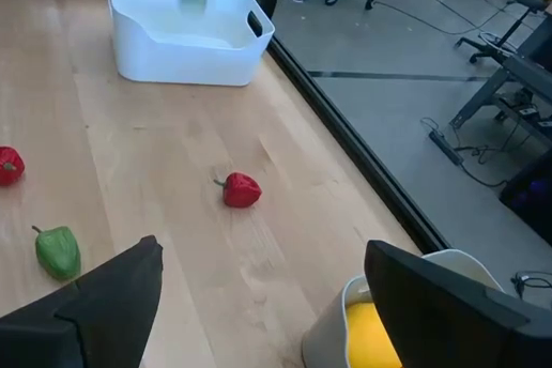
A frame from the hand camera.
Q1. A stop to keep the green pepper near x=58, y=255 from being dragged toward the gripper should go on which side of the green pepper near x=58, y=255, left or right, in the camera's view? Return JSON.
A1. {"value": "right"}

Q2. If the picture were rotated 90 degrees to the right, would the green pepper near x=58, y=255 sit above or below the yellow lemon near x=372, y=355? Return JSON.
A2. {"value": "above"}

Q3. Which side edge, right or left, would the yellow lemon leave the frame through if it took the longest horizontal path out? Return JSON.
A3. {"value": "left"}

Q4. Which of the yellow lemon or the green pepper near x=58, y=255 leaves more empty space between itself and the top of the image? Return JSON.
A4. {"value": "the yellow lemon"}

